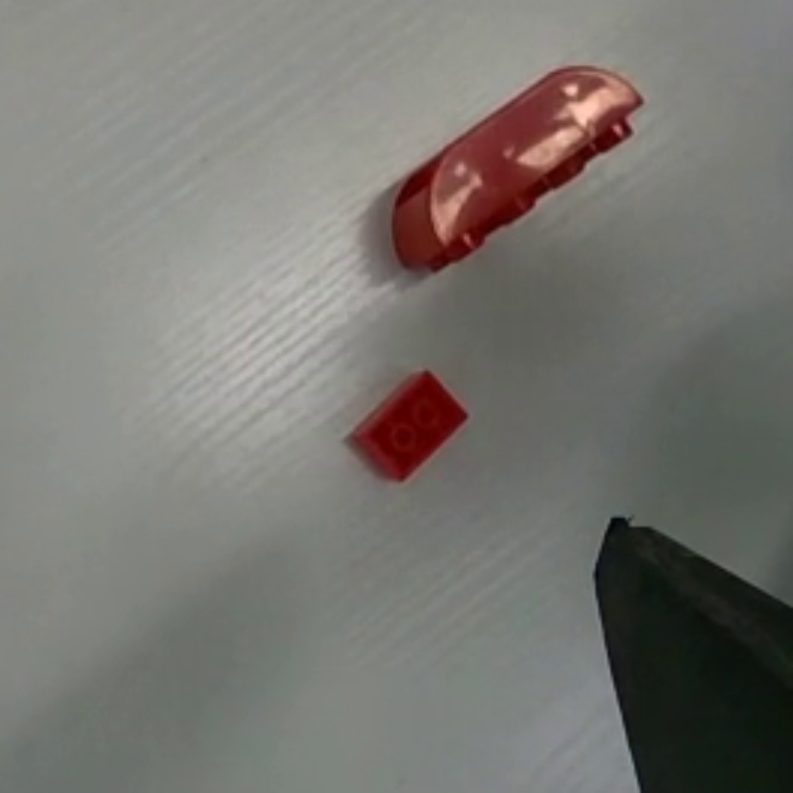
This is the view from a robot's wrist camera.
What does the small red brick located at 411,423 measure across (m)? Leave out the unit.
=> 0.018
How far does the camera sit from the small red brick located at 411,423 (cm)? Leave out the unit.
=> 28.9
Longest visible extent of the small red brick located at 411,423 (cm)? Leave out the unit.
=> 2.7
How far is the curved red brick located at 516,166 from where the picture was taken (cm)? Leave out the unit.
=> 27.4
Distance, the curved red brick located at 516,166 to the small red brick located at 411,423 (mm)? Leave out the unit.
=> 66
